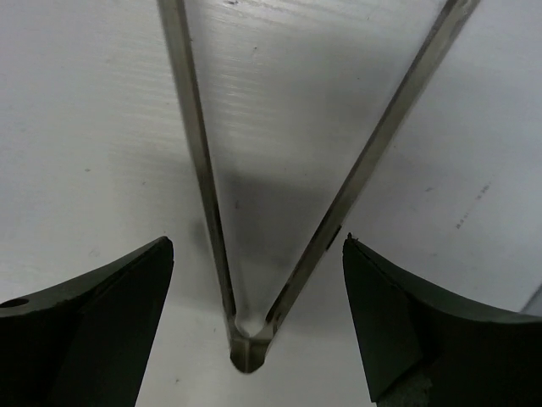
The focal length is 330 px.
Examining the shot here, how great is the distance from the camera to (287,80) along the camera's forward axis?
5.27 inches

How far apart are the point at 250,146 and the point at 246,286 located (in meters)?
0.081

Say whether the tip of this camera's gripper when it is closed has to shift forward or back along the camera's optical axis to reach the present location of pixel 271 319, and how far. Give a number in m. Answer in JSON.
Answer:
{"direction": "forward", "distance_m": 0.047}

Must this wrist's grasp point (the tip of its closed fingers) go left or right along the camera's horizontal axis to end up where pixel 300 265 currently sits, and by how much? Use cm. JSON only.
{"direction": "right", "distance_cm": 2.2}

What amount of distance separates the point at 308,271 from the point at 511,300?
0.111 meters

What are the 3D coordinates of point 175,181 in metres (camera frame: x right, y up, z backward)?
(-0.046, 0.013, -0.159)

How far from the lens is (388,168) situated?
14.8 centimetres

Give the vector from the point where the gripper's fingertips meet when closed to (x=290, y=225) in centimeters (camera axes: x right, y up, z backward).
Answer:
(1.6, 0.8, -1.6)

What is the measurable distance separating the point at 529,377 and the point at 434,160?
0.113 m

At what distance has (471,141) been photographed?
14.0 cm

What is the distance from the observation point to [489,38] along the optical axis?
12.2 centimetres

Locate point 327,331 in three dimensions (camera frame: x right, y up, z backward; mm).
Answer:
(34, -73, -198)

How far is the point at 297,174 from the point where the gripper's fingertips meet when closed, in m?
0.037

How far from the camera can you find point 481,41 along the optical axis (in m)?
0.123

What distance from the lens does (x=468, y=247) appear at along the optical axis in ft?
0.538

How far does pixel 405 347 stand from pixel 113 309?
0.079 metres

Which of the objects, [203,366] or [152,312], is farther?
[203,366]

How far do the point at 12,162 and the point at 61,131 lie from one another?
0.034m

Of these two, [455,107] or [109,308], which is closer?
[109,308]

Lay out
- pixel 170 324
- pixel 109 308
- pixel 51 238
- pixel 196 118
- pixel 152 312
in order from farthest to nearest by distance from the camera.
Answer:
pixel 170 324, pixel 51 238, pixel 196 118, pixel 152 312, pixel 109 308

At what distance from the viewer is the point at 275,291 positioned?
186 millimetres

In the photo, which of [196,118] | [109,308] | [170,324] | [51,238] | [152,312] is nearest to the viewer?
[109,308]

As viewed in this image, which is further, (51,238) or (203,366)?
(203,366)

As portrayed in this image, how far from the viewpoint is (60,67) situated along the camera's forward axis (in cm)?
13.7

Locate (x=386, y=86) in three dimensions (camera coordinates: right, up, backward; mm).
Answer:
(46, 49, -132)

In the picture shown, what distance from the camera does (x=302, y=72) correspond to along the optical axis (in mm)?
132

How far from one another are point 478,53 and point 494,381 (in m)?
0.120
